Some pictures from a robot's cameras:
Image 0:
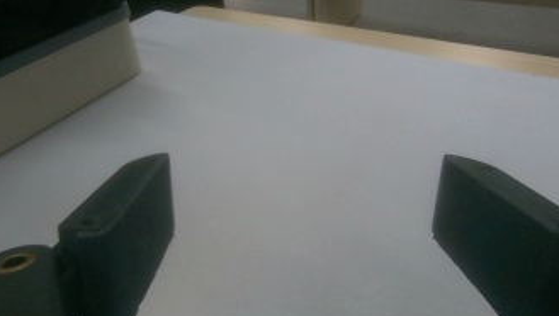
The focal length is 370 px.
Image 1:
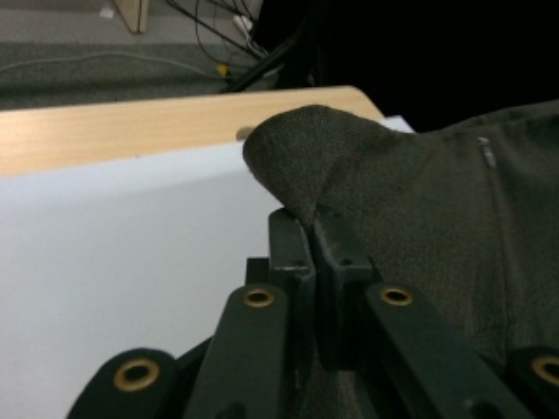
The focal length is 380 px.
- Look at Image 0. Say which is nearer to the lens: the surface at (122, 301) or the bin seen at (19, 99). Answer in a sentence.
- Out of the surface at (122, 301) and the bin seen at (19, 99), closest to the camera is the surface at (122, 301).
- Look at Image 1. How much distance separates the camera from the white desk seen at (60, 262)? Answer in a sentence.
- As far as I can tell, the white desk seen at (60, 262) is 282 mm from the camera.
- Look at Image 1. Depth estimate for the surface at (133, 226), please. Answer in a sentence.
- The z-distance from the camera to the surface at (133, 226) is 323 mm.
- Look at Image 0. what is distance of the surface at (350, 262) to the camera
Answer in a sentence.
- The range from the camera to the surface at (350, 262) is 248 mm.
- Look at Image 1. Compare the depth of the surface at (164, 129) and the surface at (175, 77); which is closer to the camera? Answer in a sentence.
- Comparing how far the surface at (164, 129) and the surface at (175, 77) are from the camera, the nearer is the surface at (164, 129).
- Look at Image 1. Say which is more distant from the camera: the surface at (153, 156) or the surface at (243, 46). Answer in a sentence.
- Depth comparison of the surface at (153, 156) and the surface at (243, 46): the farther is the surface at (243, 46).
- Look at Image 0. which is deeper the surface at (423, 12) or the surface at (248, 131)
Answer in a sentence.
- Given the surface at (423, 12) and the surface at (248, 131), the farther one from the lens is the surface at (423, 12).
